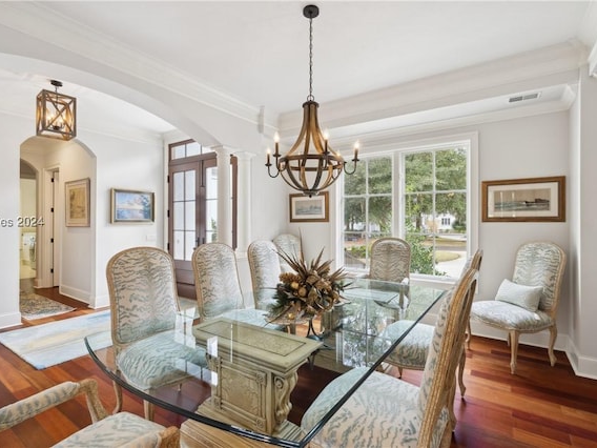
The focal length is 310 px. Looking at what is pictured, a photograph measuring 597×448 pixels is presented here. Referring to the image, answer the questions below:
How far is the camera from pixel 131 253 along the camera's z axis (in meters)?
2.00

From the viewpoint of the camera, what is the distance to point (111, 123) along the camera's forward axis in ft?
15.8

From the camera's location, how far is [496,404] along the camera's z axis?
7.35 ft

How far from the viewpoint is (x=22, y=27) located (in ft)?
6.94

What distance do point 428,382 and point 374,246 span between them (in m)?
2.47

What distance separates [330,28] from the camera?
237cm

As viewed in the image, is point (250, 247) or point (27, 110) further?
point (27, 110)

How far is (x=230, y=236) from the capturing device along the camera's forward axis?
393cm

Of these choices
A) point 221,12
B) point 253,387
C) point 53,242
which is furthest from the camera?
point 53,242

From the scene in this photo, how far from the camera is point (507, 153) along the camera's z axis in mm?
3400

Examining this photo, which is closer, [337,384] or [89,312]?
[337,384]

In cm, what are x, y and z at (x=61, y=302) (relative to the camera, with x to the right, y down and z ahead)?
(-375, 124, 496)

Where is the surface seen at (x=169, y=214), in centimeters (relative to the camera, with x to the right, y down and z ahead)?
(-226, -17, 550)

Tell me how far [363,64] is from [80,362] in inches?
150

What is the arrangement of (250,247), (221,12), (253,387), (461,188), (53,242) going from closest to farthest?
(253,387)
(221,12)
(250,247)
(461,188)
(53,242)

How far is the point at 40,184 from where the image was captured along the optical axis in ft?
19.1

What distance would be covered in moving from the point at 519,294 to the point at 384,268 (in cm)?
127

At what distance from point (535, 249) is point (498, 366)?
48.3 inches

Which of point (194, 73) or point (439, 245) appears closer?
point (194, 73)

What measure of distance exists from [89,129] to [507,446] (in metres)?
5.79

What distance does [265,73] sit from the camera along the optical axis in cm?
308

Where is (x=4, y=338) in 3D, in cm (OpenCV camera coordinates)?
(-322, 125, 343)

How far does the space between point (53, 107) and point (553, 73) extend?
4.41 metres
